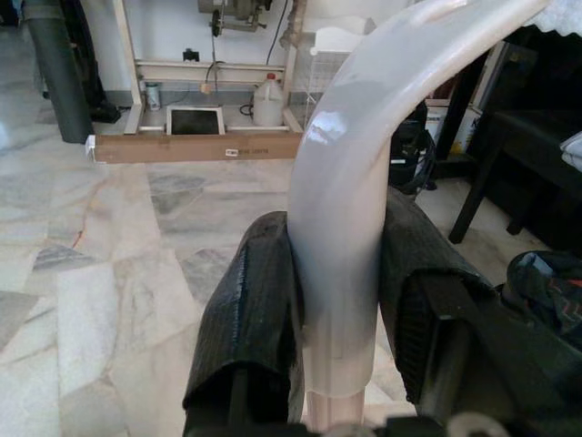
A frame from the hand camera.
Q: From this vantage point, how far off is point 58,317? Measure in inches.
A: About 32.9 in
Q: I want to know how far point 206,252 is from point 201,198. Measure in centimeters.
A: About 27.2 cm
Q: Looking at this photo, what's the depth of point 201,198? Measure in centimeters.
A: About 125.4 cm
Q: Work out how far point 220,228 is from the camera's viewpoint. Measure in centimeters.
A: About 113.8 cm
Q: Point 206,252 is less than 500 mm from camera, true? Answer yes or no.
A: No
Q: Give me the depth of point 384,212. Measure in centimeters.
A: About 7.6 cm
